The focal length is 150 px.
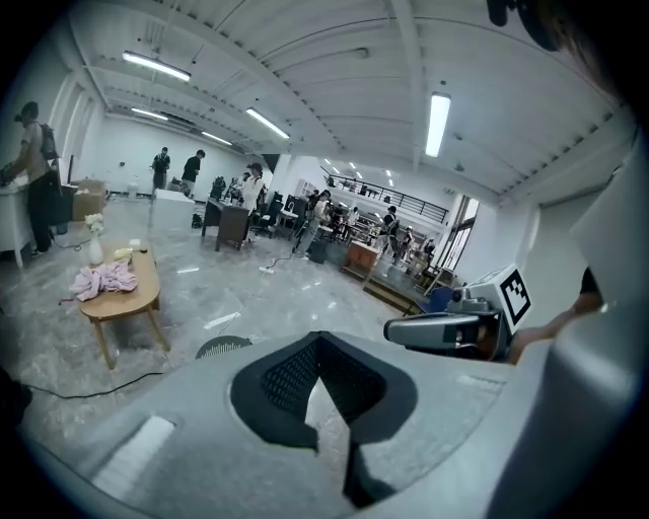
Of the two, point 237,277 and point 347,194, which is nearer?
point 237,277

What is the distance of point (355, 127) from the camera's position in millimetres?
2414

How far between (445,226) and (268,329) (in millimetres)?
6036

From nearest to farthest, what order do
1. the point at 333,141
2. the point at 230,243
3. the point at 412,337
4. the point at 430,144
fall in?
1. the point at 412,337
2. the point at 430,144
3. the point at 230,243
4. the point at 333,141

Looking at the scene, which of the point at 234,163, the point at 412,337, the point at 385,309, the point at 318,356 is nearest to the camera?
the point at 318,356

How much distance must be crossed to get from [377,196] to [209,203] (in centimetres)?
478.7

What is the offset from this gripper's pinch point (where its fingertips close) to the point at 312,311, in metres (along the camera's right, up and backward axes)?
(-0.105, -0.595, -1.650)

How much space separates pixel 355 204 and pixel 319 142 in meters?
2.349

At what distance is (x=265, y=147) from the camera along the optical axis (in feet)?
15.360

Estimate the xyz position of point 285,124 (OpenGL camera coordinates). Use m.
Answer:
(-0.858, 3.226, -2.974)

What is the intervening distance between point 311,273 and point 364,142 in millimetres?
3047

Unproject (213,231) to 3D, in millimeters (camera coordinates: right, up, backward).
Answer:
(-2379, 569, -2975)

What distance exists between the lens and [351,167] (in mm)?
4753

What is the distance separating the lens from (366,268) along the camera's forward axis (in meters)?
3.206

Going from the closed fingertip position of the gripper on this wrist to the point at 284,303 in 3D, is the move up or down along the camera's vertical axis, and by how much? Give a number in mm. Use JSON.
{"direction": "down", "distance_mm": 486}

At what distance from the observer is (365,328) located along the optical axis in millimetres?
1761

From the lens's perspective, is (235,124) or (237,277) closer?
(237,277)

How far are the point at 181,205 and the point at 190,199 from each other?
0.453m

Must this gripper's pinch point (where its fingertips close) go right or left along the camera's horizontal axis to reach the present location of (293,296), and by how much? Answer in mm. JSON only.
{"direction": "left", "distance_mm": 360}

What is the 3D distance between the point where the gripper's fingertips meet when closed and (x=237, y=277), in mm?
2046

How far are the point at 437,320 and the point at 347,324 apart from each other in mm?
1774

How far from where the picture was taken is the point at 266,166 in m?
5.550

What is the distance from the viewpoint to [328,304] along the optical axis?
2.019 meters

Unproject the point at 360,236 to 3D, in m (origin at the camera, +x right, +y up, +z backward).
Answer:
(1.245, 0.652, -4.726)

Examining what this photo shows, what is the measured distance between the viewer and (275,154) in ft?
16.553

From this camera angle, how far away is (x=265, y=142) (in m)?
4.292

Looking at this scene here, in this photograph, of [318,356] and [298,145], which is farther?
[298,145]
